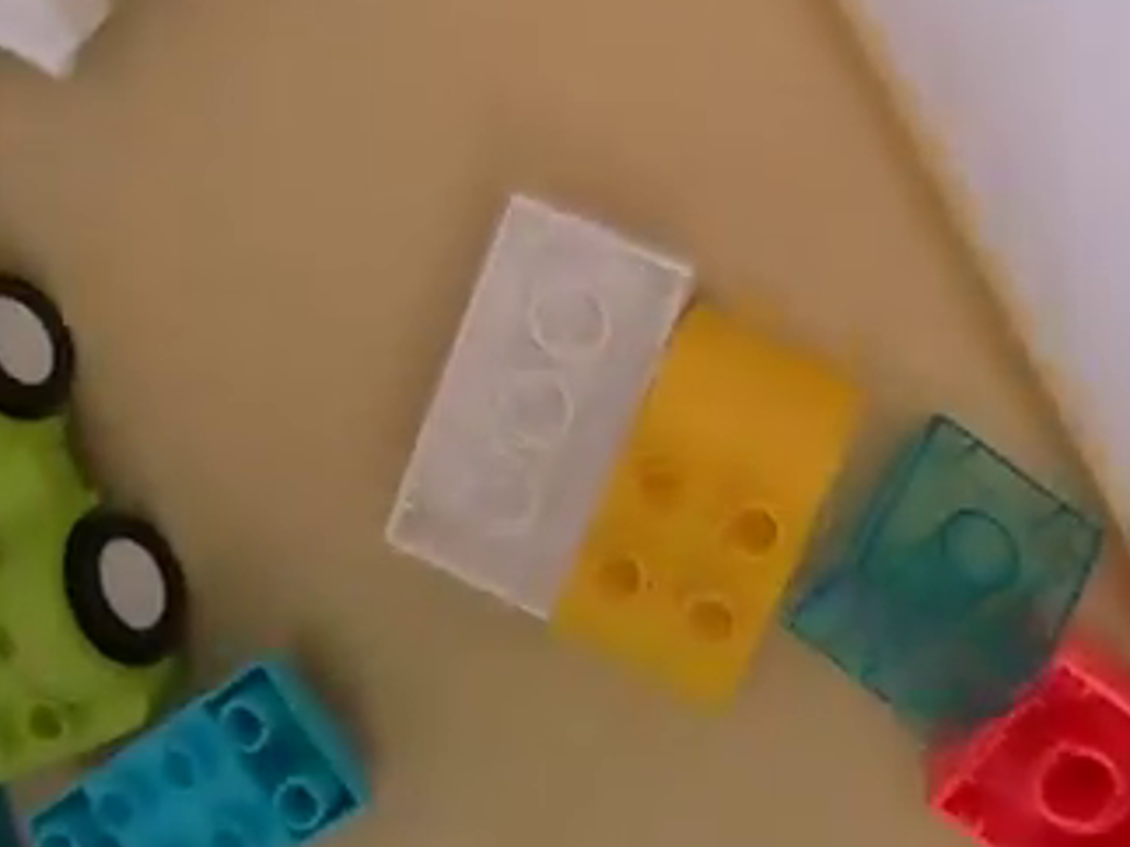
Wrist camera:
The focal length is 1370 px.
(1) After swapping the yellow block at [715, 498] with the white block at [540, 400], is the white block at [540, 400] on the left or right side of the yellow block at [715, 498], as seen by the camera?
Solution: right
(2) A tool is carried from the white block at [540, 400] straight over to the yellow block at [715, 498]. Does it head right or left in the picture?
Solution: right
